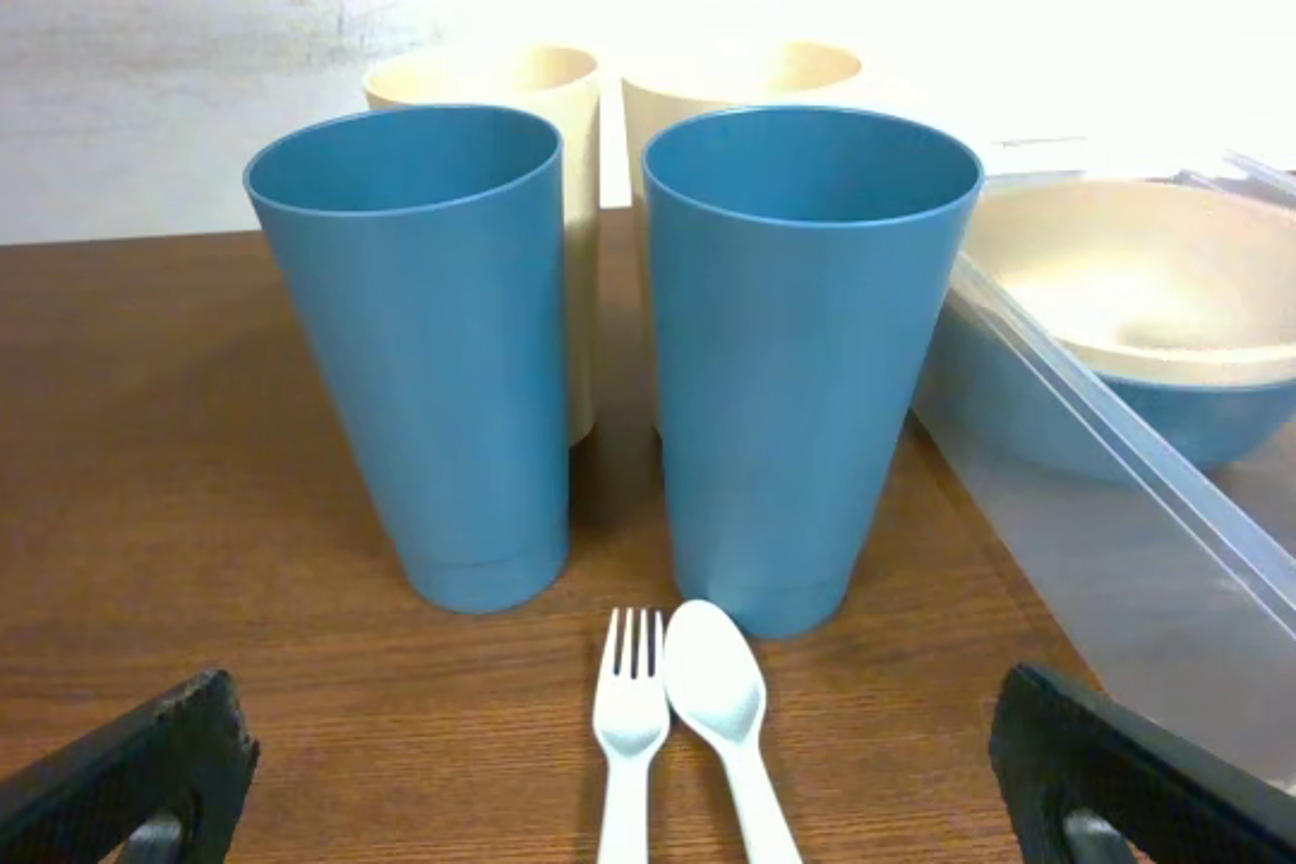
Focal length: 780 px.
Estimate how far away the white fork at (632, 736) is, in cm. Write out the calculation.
Real size: about 2.3 cm
Endpoints: (596, 736), (666, 736)
Apparent size = 666 - 596 = 70 px
Depth = focal length * real size / apparent size = 780 * 2.3 / 70 = 25.6 cm
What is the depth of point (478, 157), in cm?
26.4
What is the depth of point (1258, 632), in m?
0.197
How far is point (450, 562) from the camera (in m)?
0.286
